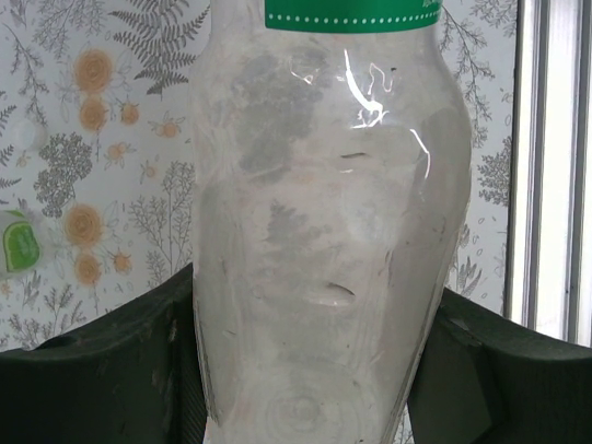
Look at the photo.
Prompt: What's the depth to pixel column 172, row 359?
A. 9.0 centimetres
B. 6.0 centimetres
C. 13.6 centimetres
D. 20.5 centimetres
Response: A.

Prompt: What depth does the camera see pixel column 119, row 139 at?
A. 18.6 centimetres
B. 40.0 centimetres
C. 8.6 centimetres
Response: B.

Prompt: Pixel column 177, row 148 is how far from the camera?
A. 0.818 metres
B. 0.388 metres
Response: B.

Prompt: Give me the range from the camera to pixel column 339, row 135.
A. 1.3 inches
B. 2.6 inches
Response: B.

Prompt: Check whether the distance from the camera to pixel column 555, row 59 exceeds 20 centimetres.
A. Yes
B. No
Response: A.

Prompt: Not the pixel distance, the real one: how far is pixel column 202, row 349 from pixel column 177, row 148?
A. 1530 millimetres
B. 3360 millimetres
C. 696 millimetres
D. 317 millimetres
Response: D.

